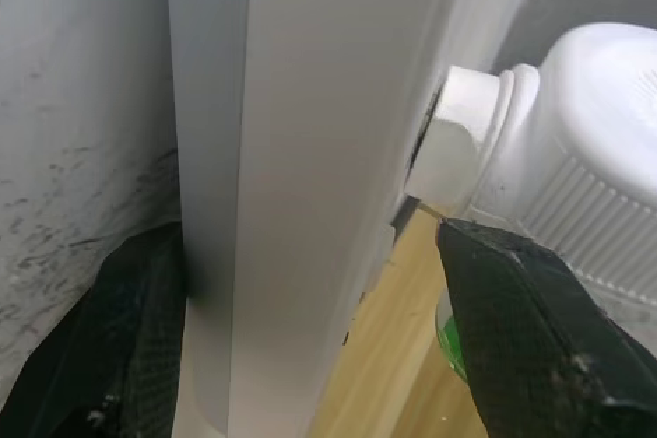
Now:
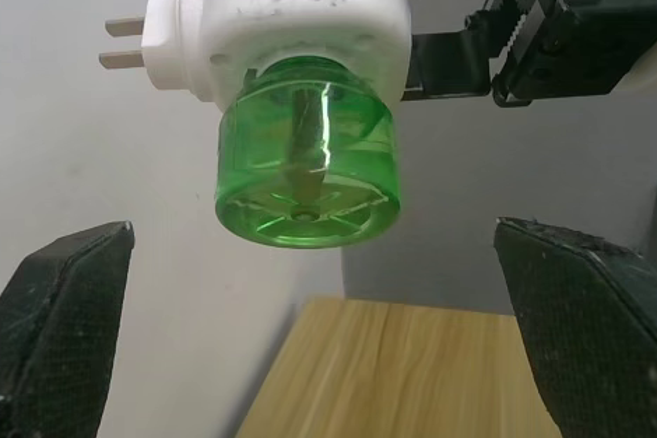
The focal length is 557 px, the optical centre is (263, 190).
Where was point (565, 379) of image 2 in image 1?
on the gripper
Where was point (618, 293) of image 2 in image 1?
on the gripper
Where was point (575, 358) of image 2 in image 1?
on the gripper
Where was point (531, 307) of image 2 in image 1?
on the gripper
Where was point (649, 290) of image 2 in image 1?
on the gripper
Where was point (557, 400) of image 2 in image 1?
on the gripper
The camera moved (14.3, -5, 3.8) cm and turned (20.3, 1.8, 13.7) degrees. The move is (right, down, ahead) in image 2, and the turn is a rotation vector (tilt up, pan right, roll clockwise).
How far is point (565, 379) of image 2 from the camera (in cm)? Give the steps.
In image 1: it moves with the camera, so can't triangulate
Depth: about 7.8 cm
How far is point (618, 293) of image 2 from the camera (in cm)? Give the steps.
In image 1: it moves with the camera, so can't triangulate
Depth: about 6.9 cm
